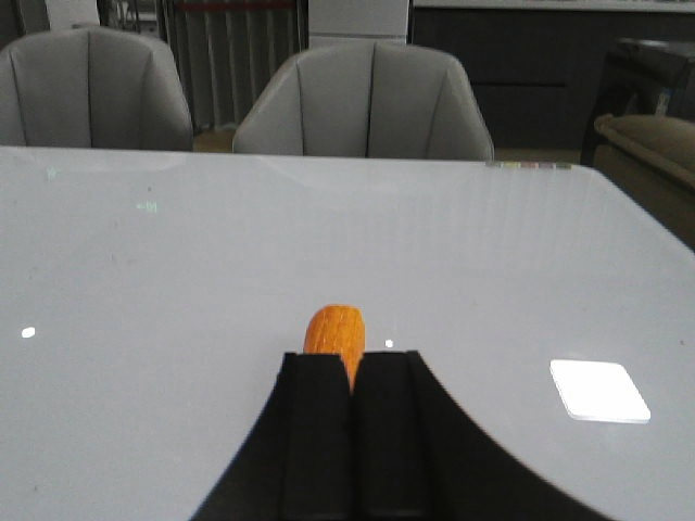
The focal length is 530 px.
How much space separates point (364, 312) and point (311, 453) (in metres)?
0.396

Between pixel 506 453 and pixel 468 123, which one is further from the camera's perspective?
pixel 468 123

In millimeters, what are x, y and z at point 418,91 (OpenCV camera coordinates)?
(141, -295, 1010)

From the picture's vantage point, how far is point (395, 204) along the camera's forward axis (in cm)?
72.1

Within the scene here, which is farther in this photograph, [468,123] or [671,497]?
[468,123]

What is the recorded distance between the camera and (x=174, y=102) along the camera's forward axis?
1100mm

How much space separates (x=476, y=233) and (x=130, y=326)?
0.394 m

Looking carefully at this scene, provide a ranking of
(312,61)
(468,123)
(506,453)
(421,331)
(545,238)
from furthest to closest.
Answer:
(312,61), (468,123), (545,238), (421,331), (506,453)

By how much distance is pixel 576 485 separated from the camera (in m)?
0.317

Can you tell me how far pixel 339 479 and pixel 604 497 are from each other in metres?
0.293

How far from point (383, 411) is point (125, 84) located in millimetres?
1218

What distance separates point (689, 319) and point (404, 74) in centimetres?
69.9

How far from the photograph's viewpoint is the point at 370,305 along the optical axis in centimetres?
49.1

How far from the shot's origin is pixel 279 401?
0.100 m

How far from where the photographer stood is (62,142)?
46.68 inches

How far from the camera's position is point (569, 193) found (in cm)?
76.6

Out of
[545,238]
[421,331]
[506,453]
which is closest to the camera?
[506,453]

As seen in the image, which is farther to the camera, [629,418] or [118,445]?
[629,418]

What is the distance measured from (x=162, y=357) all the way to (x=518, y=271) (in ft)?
1.163

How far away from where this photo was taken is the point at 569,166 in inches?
34.79

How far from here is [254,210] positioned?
2.268 feet

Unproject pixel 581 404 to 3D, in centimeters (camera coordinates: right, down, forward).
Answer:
(16.7, 11.0, 38.0)

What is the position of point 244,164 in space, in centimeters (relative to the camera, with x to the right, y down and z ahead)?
(-15.9, -13.4, 85.8)
